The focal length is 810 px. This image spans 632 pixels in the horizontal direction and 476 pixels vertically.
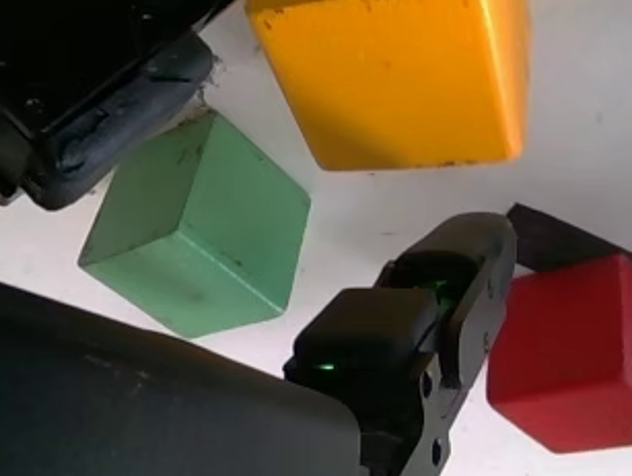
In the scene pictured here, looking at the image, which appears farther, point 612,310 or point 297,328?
point 297,328

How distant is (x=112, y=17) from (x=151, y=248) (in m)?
0.152

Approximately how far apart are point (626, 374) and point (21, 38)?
0.695 feet

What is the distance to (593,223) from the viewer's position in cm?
25.7

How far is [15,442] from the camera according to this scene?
0.060 m

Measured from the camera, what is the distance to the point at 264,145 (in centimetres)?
25.7

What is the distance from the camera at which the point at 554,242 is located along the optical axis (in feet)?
0.879

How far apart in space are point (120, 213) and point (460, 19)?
13.9 cm

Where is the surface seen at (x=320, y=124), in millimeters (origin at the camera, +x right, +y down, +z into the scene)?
(1, -24, 173)

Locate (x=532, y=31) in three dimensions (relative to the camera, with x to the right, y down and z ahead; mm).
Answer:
(54, -52, 203)

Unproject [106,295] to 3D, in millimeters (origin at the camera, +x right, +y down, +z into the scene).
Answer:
(-90, 24, 346)

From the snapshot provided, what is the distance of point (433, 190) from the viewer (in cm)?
25.8

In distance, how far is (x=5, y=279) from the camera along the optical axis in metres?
0.351

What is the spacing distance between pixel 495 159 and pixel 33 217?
198 millimetres

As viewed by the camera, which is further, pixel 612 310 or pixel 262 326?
pixel 262 326

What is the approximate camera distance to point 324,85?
164 millimetres

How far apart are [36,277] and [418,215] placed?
174mm

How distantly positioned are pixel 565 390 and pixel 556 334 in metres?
0.019

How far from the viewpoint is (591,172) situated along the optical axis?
0.786 ft

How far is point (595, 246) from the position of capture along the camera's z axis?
0.870 feet

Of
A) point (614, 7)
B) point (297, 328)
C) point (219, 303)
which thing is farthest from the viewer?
point (297, 328)

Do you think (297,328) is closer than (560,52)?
No

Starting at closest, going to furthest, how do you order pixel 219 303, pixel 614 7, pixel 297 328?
pixel 614 7, pixel 219 303, pixel 297 328
